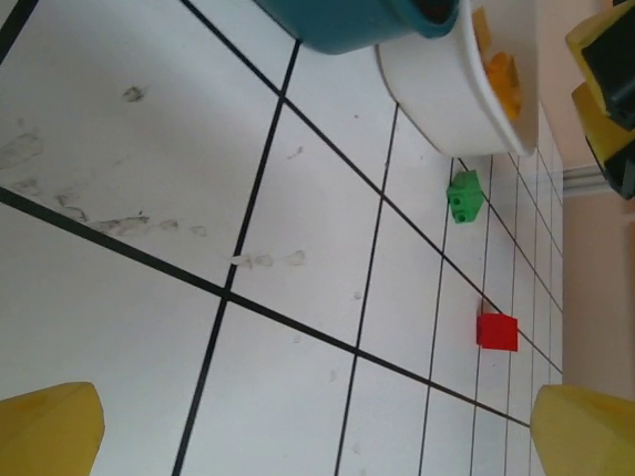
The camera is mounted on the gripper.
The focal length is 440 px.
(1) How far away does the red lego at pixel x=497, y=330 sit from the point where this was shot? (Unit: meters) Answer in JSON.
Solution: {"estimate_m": 0.392}
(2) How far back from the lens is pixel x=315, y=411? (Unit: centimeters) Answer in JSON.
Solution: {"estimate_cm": 21.2}
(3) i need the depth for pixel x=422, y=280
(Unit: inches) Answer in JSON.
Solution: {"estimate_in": 12.6}
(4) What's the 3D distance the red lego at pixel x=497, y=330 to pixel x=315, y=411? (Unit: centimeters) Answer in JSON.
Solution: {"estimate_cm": 24.2}
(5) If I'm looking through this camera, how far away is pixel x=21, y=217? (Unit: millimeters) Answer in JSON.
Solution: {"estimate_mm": 120}
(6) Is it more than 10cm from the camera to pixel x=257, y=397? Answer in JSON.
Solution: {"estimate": true}
